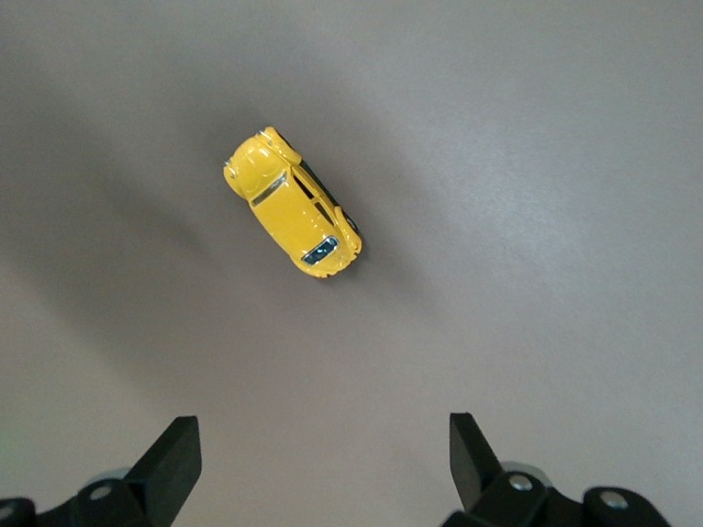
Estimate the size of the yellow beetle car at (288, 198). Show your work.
Actual span ≈ 9.4 cm
Edge pixels: (243, 144), (345, 267)
Span in pixels = √((345 - 243)² + (267 - 144)²) = 160 px
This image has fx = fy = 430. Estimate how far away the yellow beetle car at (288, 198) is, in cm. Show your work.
Distance = focal length × actual span / span in pixels = 430 × 9.4 / 160 = 25.3 cm
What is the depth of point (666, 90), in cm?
24.4
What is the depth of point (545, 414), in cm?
29.6
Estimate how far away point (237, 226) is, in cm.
29.4
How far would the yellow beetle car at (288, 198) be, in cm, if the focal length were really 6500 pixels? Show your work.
Distance = focal length × actual span / span in pixels = 6500 × 9.4 / 160 = 381.9 cm
